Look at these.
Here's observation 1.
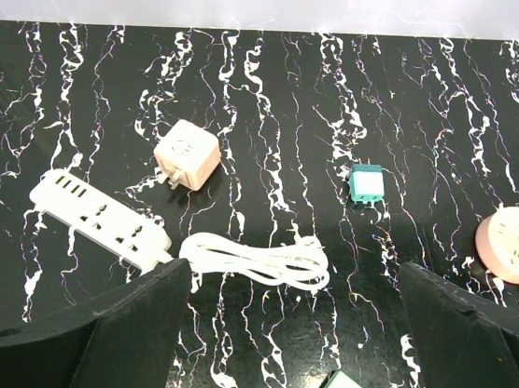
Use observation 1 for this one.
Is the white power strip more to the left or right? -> left
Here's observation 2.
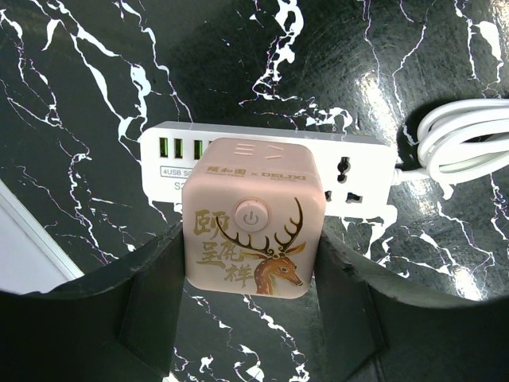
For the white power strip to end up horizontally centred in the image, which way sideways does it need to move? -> left
